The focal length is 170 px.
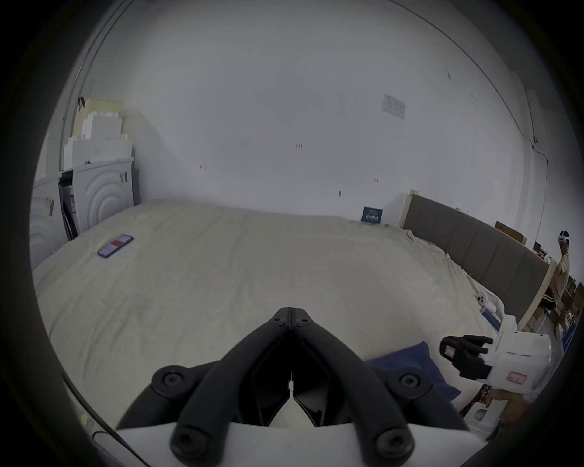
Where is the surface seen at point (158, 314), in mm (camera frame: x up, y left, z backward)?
(-178, 295, -277)

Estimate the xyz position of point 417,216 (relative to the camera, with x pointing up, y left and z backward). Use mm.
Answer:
(130, -917, -1050)

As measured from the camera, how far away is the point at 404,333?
334 millimetres

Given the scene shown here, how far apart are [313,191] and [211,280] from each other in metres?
0.937

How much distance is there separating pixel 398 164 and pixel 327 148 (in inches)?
23.54

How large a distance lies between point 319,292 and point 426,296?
409 mm

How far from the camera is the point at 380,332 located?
1.118 feet

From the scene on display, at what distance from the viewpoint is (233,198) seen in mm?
1150

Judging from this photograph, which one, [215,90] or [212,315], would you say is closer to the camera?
[212,315]

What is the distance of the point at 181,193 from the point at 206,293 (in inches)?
41.25

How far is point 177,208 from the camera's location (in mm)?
919

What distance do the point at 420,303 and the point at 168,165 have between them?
163.8cm

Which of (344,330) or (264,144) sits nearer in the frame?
(344,330)

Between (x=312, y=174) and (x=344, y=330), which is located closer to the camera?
(x=344, y=330)

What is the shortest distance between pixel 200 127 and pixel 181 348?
1.254 m

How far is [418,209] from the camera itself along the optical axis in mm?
1044

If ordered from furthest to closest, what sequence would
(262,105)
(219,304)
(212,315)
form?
(262,105) > (219,304) > (212,315)

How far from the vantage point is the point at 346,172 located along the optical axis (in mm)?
1137

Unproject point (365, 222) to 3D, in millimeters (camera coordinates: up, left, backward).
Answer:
(89, -554, -1243)

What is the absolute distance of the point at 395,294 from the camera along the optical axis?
0.474 m

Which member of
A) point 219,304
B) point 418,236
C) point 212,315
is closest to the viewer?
point 212,315

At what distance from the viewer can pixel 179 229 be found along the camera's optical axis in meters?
0.658

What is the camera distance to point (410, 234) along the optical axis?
3.292 feet
